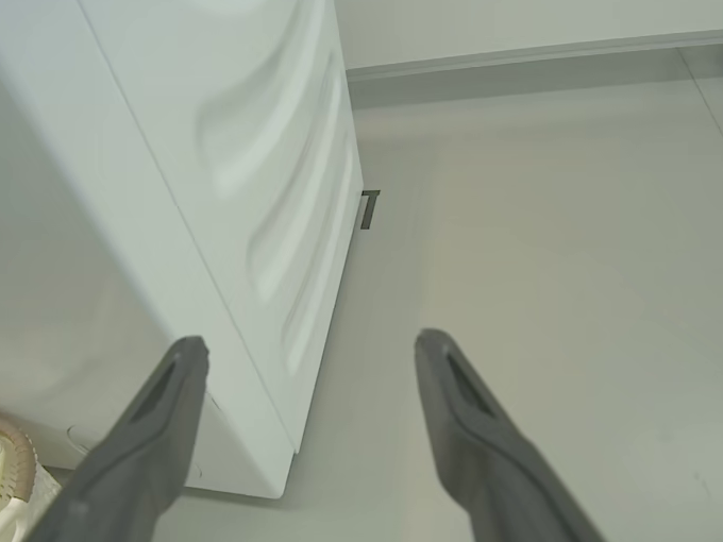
what depth is the surface at (284, 80) at
=> I'd estimate 0.405 m.
between the surface at (570, 67) and the washing machine at (113, 113) which is further from camera
=> the surface at (570, 67)
For this image, determine the depth of the surface at (410, 519).
=> Its depth is about 0.418 m.
Find the depth of the surface at (78, 319).
=> It's roughly 0.260 m from the lens.
Distance from camera: which is greater, the surface at (537, 67) or the surface at (252, 192)?
=> The surface at (537, 67) lies farther out.
What is the distance between the camera and the surface at (94, 338)?
=> Roughly 0.273 m from the viewpoint.
